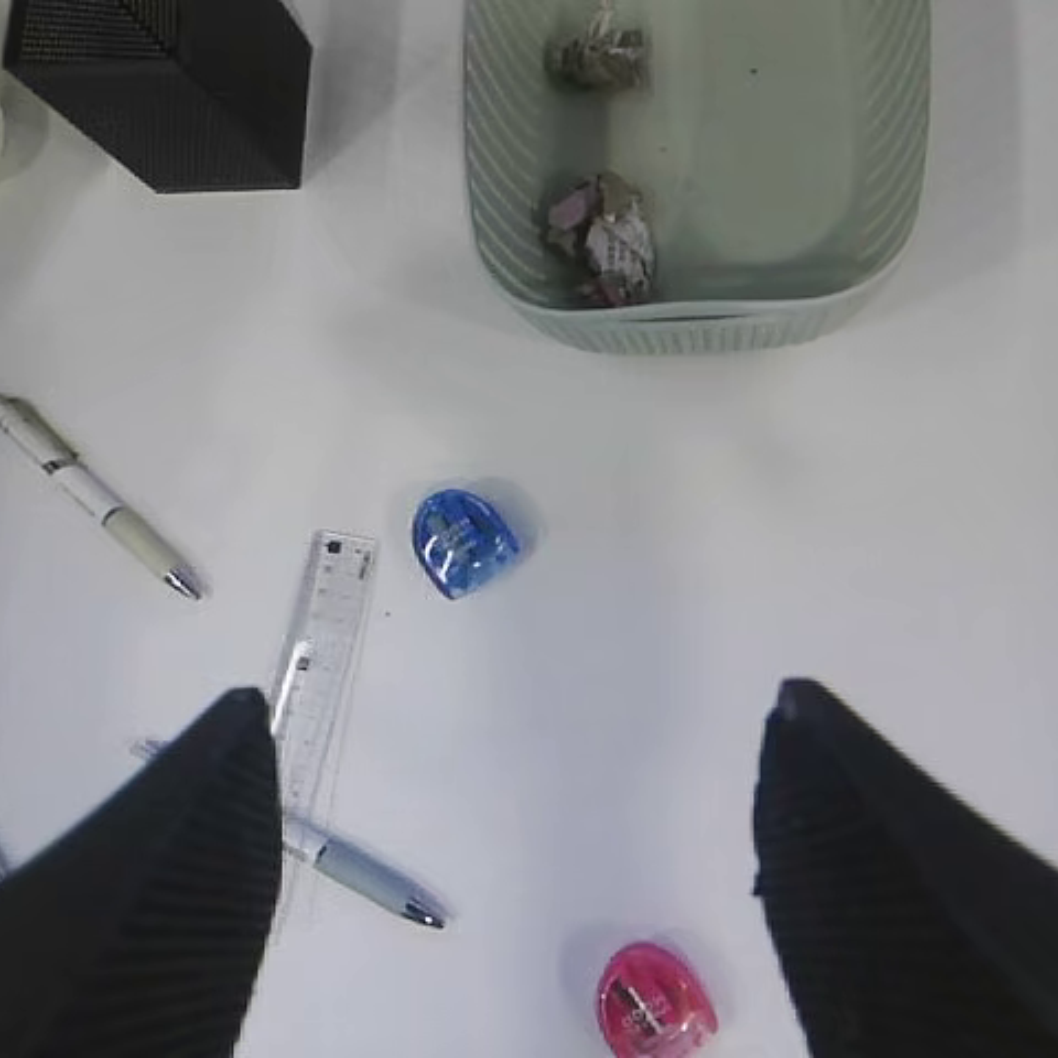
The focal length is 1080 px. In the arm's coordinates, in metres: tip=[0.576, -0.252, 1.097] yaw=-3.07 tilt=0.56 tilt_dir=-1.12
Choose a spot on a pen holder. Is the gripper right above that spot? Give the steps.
Pen holder: at (190, 89)
Where the gripper would land: (675, 617)
Error right in the image ≈ -0.171 m
Error up in the image ≈ 0.199 m
Image right, in the arm's axes = (cos(yaw), sin(yaw)) = (cos(-3.07), sin(-3.07)) = (-0.997, -0.072)
Image up, in the arm's axes = (-sin(yaw), cos(yaw)) = (0.072, -0.997)
Move = error right * image right + error up * image up = -0.171 * (-0.997, -0.072) + 0.199 * (0.072, -0.997) = (0.185, -0.186) m
Goal = tip + move = (0.576, -0.252) + (0.185, -0.186) = (0.761, -0.438) m
Length of the move = sqrt(0.185^2 + (-0.186)^2) = 0.262 m
Lined up (within 0.02 m)? 0.262 >= 0.02, so no
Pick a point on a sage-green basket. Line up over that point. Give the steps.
Sage-green basket: at (772, 133)
Where the gripper would land: (675, 617)
Error right in the image ≈ 0.042 m
Error up in the image ≈ 0.196 m
Image right, in the arm's axes = (cos(yaw), sin(yaw)) = (cos(-3.07), sin(-3.07)) = (-0.997, -0.072)
Image up, in the arm's axes = (-sin(yaw), cos(yaw)) = (0.072, -0.997)
Move = error right * image right + error up * image up = 0.042 * (-0.997, -0.072) + 0.196 * (0.072, -0.997) = (-0.028, -0.198) m
Goal = tip + move = (0.576, -0.252) + (-0.028, -0.198) = (0.548, -0.450) m
Length of the move = sqrt((-0.028)^2 + (-0.198)^2) = 0.200 m
Lined up before moving (within 0.02 m)? 0.200 >= 0.02, so no
